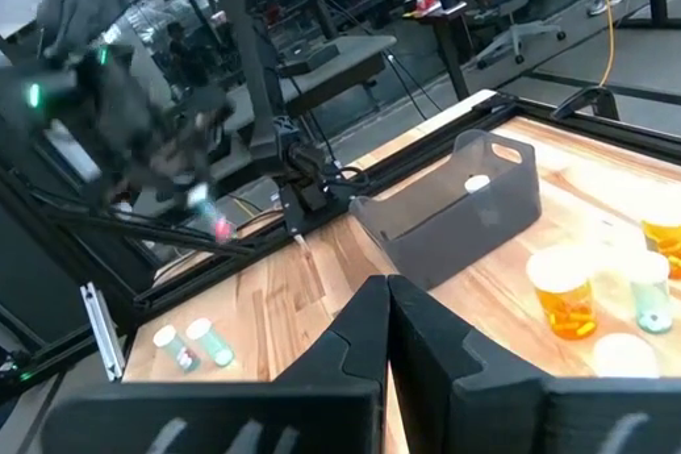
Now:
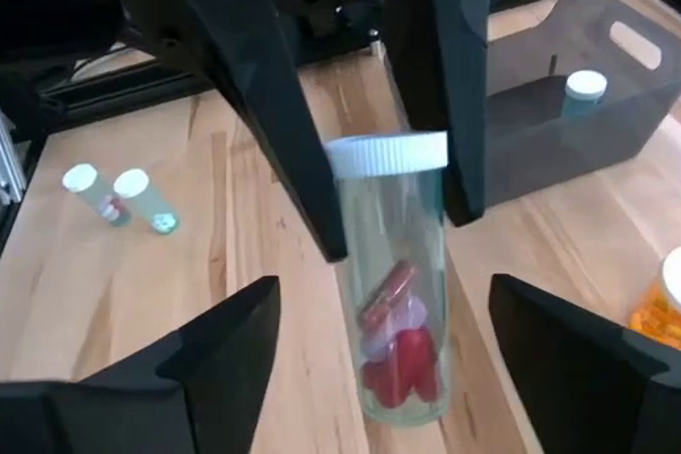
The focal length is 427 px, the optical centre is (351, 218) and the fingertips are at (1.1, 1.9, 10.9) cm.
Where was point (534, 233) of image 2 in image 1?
[478, 288]
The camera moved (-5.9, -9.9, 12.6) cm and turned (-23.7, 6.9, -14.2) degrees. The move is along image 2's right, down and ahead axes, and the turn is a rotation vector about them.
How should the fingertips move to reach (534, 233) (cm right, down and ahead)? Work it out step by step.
Match in image 1: (478, 288)
Lens distortion: small
Without the rotation = (478, 288) rotated by (23.7, -6.9, 14.2) degrees = (425, 133)
Disparity in x = 425 - 534 = -109 px
Pixels from centre = 425 - 351 = 74 px
Depth = (focal length * move right - pixels from centre * move ahead) / disparity = (427 * (-5.9) - 74 * 12.6) / (-109) = (-2519.3 - 932.4) / (-109) = -3451.7 / (-109) = 31.7 cm
Right of the camera = (x - centre x) * depth / focal length = (534 - 351) * 31.7 / 427 = 13.6 cm
Down from the camera = (y - centre y) * depth / focal length = (233 - 218) * 31.7 / 427 = 1.1 cm
From the fingertips = (right, down, depth) - fingertips = (13.6, 1.1, 31.7) - (1.1, 1.9, 10.9) = (12.5, -0.8, 20.8) cm
Between the fingers? no
